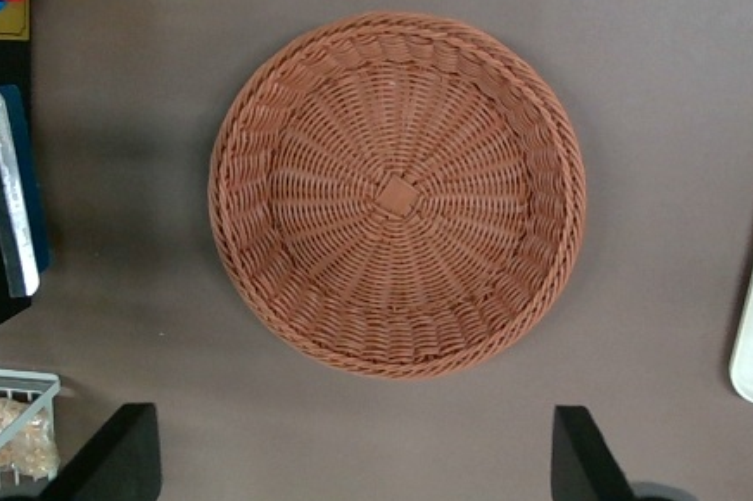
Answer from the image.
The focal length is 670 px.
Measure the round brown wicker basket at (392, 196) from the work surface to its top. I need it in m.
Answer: It's 0.059 m tall.
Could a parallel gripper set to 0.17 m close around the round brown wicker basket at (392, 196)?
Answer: No
